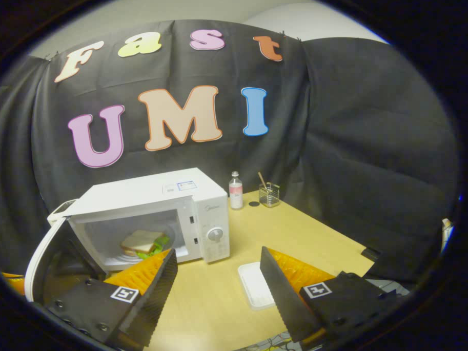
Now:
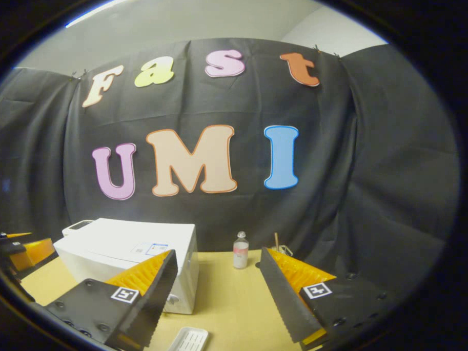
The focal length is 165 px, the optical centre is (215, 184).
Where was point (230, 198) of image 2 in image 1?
[216, 146]
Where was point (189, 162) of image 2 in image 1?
[181, 115]
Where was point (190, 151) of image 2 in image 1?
[182, 107]
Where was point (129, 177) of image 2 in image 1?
[116, 139]
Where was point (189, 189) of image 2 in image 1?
[181, 140]
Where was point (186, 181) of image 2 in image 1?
[178, 133]
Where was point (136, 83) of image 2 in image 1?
[120, 53]
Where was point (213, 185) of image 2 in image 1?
[202, 135]
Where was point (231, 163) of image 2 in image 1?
[217, 116]
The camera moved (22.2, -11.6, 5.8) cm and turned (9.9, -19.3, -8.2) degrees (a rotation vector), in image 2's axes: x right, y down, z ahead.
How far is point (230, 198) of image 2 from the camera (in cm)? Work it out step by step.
Match in image 1: (216, 146)
Lens distortion: too large to triangulate
Depth by eye ~ 68.3 cm
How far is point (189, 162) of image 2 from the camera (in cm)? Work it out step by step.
Match in image 1: (181, 115)
Lens distortion: too large to triangulate
Depth by eye ~ 65.1 cm
